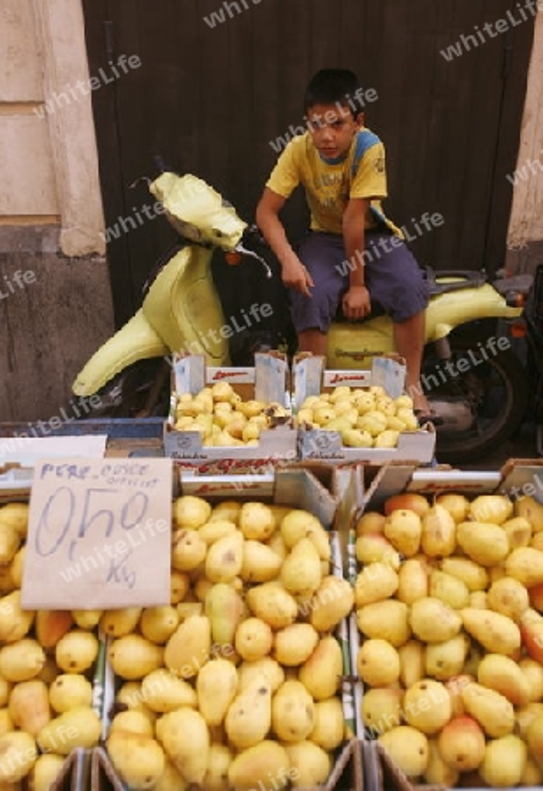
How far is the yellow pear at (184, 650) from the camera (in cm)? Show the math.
Edges: (208, 618), (170, 671)
True span ~ 15.6 cm
Span in pixels = sqrt((208 - 170)**2 + (671 - 618)**2) = 65 px
Focal length ~ 760 px
Depth = focal length * true span / span in pixels = 760 * 15.6 / 65 = 182.4 cm
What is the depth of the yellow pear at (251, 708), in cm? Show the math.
Edges: (251, 680), (248, 748)
True span ~ 15.1 cm
Span in pixels = sqrt((251 - 248)**2 + (748 - 680)**2) = 68 px
Depth = focal length * true span / span in pixels = 760 * 15.1 / 68 = 168.8 cm
